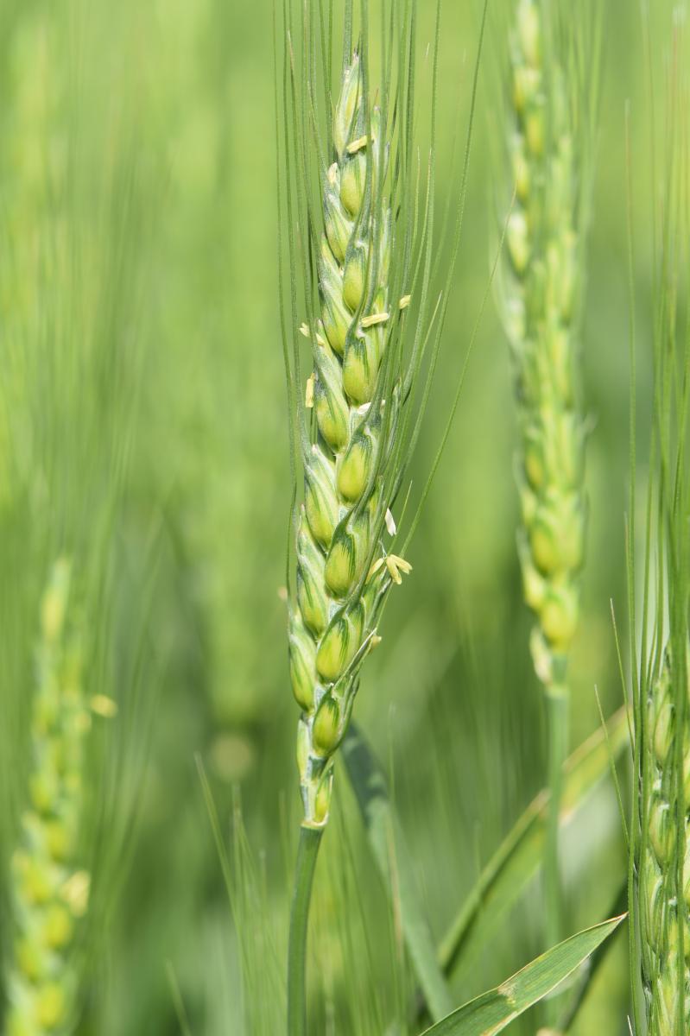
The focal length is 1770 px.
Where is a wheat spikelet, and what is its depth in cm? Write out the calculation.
Position in the image: (346, 445)
Opposite edges: (320, 823), (357, 56)
Apparent size = √((357 − 320)² + (823 − 56)²) = 768 px
Real size ≈ 9.2 cm
Distance = focal length × real size / apparent size = 1770 × 9.2 / 768 = 21.2 cm
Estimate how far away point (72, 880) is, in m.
0.287
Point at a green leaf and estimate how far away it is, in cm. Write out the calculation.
Position in the image: (395, 868)
Opposite edges: (349, 727), (442, 1015)
Apparent size = √((442 − 349)² + (1015 − 727)²) = 303 px
Real size ≈ 4.3 cm
Distance = focal length × real size / apparent size = 1770 × 4.3 / 303 = 25.1 cm
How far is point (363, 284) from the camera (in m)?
0.211
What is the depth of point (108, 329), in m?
0.298
